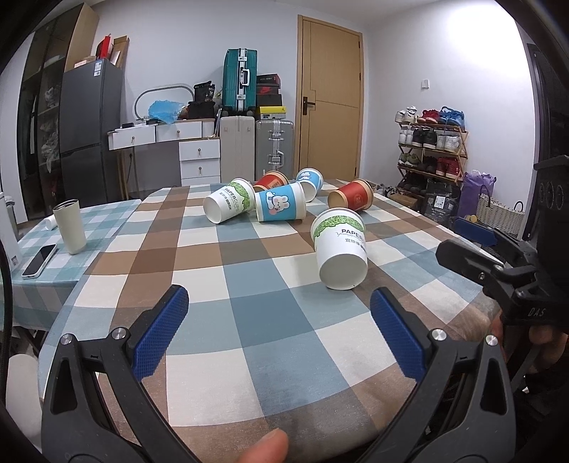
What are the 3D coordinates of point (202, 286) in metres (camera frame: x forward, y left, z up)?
(0.228, 0.086, -0.070)

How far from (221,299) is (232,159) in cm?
171.7

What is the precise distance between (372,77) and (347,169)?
1381 mm

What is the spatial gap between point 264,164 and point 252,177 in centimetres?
16.0

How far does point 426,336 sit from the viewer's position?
0.06m

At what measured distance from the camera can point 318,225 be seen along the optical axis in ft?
0.88

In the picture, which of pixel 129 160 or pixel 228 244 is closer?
pixel 228 244

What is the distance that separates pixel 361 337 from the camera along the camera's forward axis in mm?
168

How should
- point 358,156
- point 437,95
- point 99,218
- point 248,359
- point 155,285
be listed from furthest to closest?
1. point 358,156
2. point 437,95
3. point 99,218
4. point 155,285
5. point 248,359

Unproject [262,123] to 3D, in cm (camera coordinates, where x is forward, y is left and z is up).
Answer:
(173.4, 14.5, 85.4)

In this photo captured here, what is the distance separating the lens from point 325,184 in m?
0.71

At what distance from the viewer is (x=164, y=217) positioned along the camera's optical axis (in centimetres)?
40.8

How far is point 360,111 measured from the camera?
2.49 meters

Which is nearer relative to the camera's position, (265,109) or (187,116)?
(187,116)

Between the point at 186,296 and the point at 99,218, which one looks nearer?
the point at 186,296

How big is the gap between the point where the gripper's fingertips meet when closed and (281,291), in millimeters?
105

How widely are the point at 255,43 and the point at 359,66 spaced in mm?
1432

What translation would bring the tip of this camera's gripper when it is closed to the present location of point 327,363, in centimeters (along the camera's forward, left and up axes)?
(1.4, -3.8, -7.6)

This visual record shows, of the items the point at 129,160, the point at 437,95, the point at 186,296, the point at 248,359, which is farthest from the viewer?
the point at 129,160

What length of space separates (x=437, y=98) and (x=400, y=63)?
0.71m

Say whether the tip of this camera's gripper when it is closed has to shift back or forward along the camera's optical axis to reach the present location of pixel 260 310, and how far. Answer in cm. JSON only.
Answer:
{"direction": "forward", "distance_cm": 7.1}

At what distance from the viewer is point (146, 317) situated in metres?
0.07

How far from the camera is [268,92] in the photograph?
1780 mm

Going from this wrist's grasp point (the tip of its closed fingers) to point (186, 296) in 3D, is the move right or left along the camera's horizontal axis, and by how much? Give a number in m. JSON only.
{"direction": "left", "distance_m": 0.051}

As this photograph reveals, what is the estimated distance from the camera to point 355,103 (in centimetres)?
243.0

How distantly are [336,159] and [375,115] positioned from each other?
809 mm

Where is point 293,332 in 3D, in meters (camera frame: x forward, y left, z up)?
(0.176, -0.012, -0.096)
